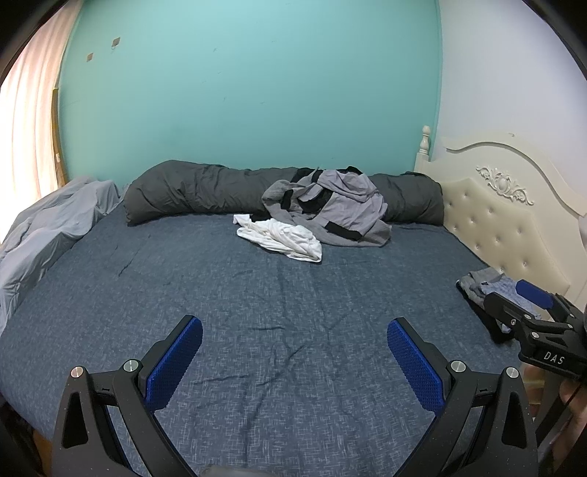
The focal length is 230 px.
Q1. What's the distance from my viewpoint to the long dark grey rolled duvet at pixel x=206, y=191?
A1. Around 0.996 metres.

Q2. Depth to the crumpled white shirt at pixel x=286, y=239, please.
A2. Around 0.814 metres.

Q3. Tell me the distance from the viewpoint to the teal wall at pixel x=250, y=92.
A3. Around 1.050 metres.

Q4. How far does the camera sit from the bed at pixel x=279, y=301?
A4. Around 0.628 metres.

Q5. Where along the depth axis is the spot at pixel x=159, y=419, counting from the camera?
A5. Around 0.287 metres.

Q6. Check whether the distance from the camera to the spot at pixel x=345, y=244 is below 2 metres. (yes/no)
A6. Yes.

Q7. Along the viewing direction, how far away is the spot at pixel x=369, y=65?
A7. Around 0.977 metres.

